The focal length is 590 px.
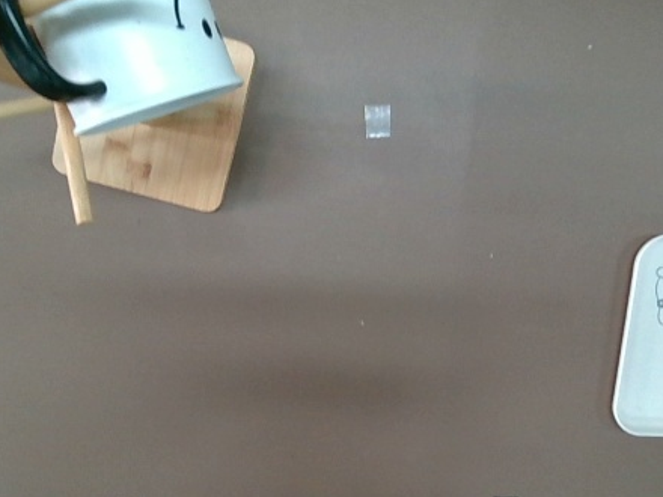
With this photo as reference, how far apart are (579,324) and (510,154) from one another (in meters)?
0.193

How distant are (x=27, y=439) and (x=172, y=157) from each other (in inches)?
13.09

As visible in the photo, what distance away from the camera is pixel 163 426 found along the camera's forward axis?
0.607m

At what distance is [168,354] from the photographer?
1.963 feet

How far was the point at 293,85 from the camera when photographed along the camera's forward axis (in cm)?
56.8

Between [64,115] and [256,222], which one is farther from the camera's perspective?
[256,222]

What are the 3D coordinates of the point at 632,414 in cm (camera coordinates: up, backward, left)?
(-18.0, -60.3, -32.6)

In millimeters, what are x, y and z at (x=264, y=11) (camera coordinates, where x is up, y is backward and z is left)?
(219, -561, 61)

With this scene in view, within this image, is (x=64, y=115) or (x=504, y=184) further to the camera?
(x=504, y=184)

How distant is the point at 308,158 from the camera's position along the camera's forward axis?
0.576 m

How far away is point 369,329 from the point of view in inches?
23.45

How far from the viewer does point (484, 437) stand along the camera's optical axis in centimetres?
61.0

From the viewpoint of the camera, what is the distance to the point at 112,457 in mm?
611

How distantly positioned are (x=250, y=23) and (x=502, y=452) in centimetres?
50.6

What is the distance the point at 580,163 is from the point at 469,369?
238mm

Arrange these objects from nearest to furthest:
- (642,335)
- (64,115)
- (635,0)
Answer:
(64,115) < (635,0) < (642,335)

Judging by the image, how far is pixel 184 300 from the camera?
0.592m

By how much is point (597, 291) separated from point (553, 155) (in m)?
0.148

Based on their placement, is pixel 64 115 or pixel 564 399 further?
pixel 564 399

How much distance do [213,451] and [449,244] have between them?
0.329 meters

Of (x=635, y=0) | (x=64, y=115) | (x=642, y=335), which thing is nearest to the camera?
(x=64, y=115)

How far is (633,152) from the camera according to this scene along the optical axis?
576 mm

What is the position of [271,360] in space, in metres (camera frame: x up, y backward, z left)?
(-0.116, -0.599, 0.061)
